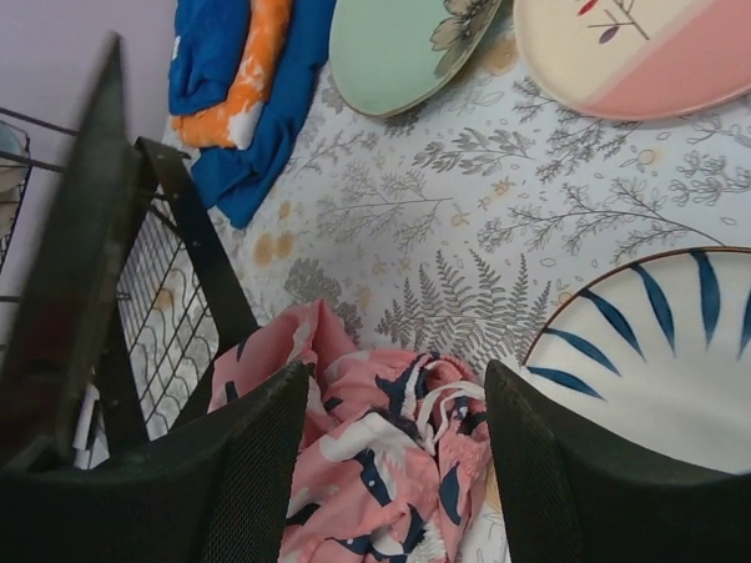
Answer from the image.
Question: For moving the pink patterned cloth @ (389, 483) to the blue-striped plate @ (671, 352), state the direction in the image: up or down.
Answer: up

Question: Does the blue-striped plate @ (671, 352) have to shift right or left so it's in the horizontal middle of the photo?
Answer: left

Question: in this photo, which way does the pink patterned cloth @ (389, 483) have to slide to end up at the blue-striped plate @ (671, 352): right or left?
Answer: right

